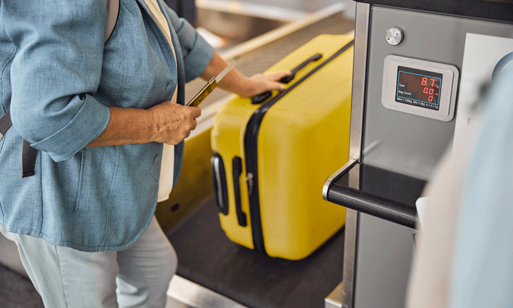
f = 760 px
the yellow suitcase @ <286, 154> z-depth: 197 centimetres.
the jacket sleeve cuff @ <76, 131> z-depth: 149 centimetres.
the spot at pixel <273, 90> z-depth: 204 centimetres.
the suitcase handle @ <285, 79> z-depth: 209 centimetres.
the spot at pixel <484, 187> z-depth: 108 centimetres.
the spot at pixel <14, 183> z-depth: 161 centimetres.
